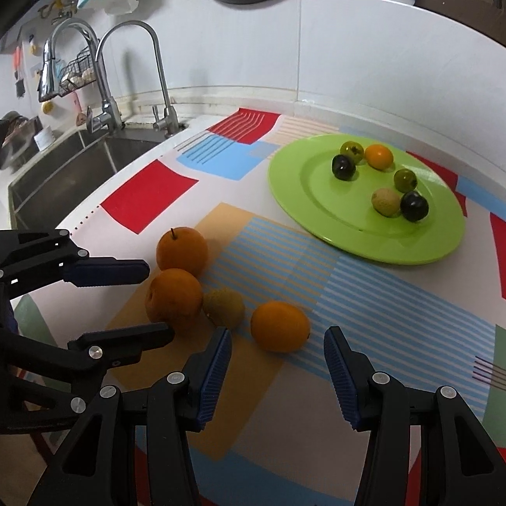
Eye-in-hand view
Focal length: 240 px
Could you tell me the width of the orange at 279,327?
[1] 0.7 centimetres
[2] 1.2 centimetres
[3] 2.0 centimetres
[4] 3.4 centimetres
4
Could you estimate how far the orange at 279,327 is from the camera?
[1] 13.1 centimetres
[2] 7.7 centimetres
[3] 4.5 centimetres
1
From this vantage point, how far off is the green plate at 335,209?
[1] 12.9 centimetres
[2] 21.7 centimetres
2
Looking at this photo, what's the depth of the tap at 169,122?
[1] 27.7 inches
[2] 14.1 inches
2
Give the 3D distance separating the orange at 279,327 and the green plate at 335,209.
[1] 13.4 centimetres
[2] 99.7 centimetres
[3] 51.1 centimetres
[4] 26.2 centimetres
1
